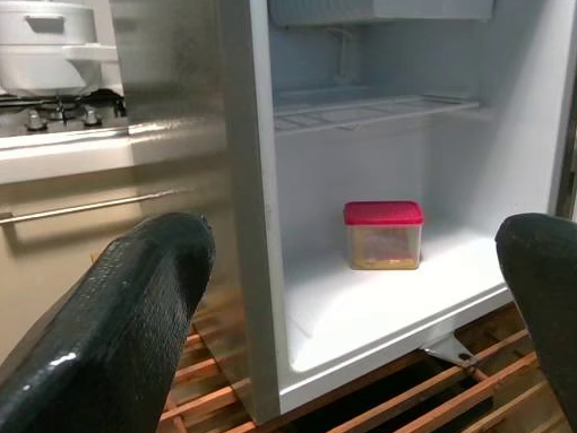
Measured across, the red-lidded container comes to eighty-four millimetres.
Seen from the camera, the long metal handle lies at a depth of six hundred twenty-six millimetres.
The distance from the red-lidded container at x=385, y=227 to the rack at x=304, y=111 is one hundred sixty-seven millimetres.
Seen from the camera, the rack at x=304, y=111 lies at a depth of five hundred forty-eight millimetres.
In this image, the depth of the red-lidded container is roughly five hundred twenty-six millimetres.
